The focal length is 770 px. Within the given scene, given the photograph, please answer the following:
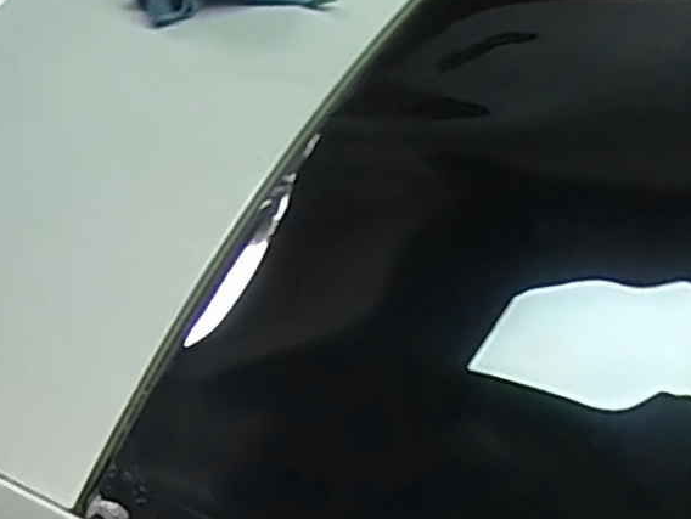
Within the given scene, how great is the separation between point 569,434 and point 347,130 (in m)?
0.637

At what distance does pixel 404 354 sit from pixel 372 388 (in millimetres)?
74

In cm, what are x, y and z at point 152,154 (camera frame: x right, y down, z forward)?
(-19.5, -10.6, 76.4)

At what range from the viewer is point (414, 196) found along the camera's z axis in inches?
42.85

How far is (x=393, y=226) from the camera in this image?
1122 mm

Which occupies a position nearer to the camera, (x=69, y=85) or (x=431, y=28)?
(x=69, y=85)

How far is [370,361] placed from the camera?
48.79 inches

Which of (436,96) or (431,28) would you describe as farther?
(436,96)

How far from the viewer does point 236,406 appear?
3.956 ft

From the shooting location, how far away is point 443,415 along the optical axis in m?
1.270

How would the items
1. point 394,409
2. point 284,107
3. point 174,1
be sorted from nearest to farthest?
1. point 174,1
2. point 284,107
3. point 394,409

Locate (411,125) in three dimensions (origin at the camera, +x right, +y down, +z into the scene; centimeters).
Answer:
(8.3, -16.8, 96.9)

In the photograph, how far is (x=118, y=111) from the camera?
0.723 meters

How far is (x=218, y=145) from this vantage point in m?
0.796

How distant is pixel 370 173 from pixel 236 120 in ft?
0.916

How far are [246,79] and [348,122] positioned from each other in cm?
20.3

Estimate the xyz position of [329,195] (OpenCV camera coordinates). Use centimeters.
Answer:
(-2.2, -8.6, 102.4)

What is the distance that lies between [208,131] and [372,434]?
644 millimetres

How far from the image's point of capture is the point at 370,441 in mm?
1253

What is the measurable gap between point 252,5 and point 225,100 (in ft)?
0.321

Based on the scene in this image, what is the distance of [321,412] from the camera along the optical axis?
1.246m

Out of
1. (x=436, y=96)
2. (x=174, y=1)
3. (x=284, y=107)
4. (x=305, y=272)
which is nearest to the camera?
(x=174, y=1)

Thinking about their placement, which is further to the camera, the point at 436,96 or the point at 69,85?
the point at 436,96
